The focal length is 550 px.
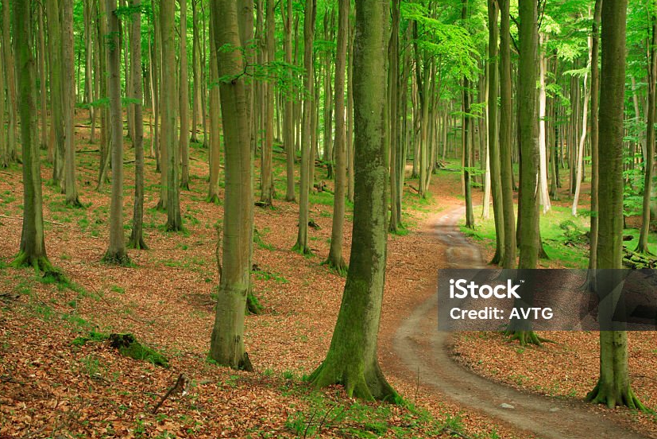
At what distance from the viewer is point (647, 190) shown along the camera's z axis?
18.4 meters

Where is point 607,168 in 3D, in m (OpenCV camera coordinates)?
(4.71, -0.86, 8.94)

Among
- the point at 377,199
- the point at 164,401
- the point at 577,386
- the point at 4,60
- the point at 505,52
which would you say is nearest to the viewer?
the point at 164,401

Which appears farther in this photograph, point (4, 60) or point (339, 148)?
point (4, 60)

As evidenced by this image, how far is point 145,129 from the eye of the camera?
39351 mm

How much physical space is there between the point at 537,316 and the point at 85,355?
39.5ft

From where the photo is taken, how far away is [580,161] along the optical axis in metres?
32.7

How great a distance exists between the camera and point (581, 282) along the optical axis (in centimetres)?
1851

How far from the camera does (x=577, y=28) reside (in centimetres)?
2502

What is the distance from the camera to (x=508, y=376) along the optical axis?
1064 cm

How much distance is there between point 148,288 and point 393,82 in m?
13.5

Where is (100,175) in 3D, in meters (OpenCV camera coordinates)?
(-9.41, -1.83, 23.10)

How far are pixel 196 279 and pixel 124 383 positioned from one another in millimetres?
8471

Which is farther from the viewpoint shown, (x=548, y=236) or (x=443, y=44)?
(x=548, y=236)

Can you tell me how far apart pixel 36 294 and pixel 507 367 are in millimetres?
9068

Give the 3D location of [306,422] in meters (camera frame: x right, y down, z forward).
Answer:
(-0.24, 2.27, 6.17)

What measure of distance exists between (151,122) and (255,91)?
34.2 feet

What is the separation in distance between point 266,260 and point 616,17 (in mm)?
12475

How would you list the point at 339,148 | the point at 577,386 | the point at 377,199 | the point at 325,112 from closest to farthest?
1. the point at 377,199
2. the point at 577,386
3. the point at 339,148
4. the point at 325,112

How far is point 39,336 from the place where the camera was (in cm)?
712

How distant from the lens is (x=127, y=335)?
7.46 m

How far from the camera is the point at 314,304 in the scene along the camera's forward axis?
14602 mm

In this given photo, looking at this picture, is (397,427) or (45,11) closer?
(397,427)
